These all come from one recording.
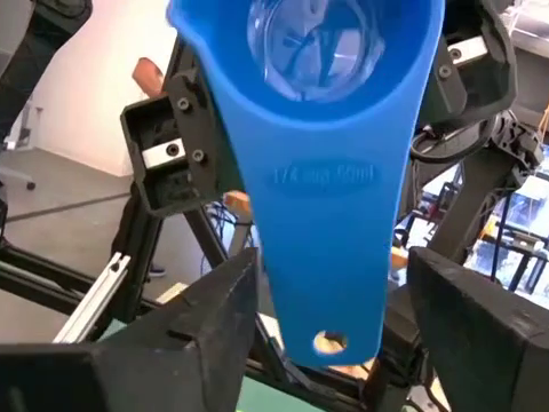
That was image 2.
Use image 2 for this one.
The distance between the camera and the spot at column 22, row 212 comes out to 10 feet.
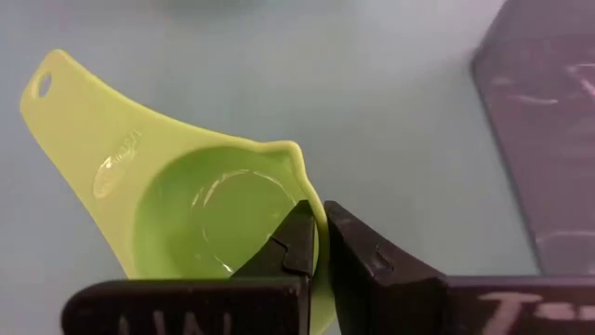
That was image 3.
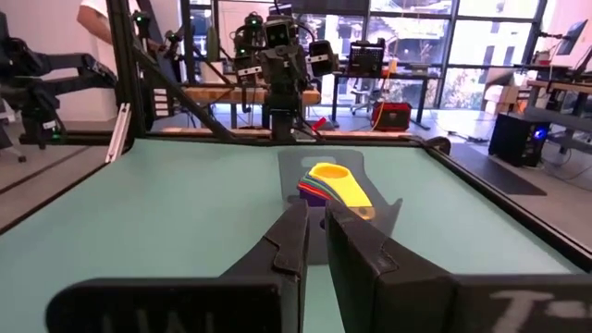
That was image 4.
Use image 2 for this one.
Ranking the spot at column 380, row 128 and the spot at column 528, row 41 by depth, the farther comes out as the spot at column 528, row 41.
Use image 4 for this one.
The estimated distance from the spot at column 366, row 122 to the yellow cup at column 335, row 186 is 13 feet.
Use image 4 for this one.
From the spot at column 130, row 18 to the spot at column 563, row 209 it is 9 feet.
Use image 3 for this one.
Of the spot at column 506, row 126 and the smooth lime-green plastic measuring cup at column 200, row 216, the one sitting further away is the spot at column 506, row 126.
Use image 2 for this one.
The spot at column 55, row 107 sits 14 feet from the camera.
